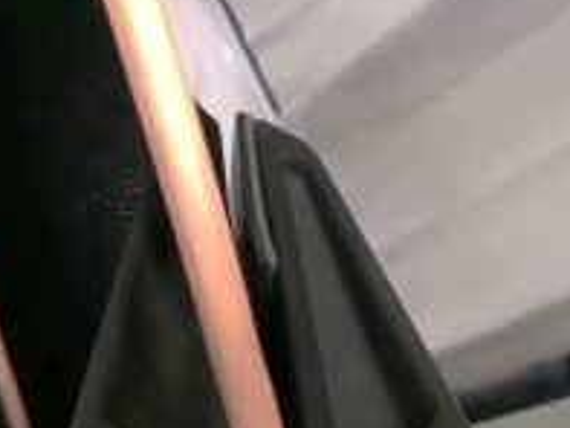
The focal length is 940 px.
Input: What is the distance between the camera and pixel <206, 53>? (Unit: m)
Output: It's roughly 1.621 m from the lens.
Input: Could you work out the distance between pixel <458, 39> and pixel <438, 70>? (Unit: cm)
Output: Around 6.0 cm, point to point.
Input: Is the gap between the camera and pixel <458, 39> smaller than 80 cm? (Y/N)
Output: N
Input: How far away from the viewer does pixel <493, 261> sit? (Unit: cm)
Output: Around 150.1 cm.
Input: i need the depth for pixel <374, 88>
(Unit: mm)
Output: Estimated at 1545 mm.
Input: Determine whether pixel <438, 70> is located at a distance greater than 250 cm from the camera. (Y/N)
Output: N
